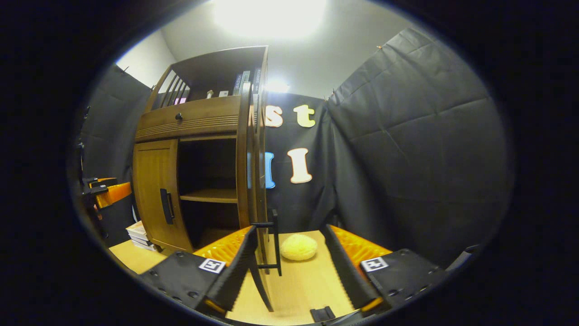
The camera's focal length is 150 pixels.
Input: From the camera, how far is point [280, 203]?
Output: Somewhere near 47.1 inches.
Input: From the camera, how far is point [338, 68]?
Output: Somewhere near 49.8 inches.
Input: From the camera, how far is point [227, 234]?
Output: Somewhere near 25.1 inches.
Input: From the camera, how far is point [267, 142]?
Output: Somewhere near 48.0 inches.
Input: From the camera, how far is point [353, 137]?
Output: Somewhere near 36.6 inches.
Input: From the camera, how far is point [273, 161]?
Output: Somewhere near 47.8 inches.
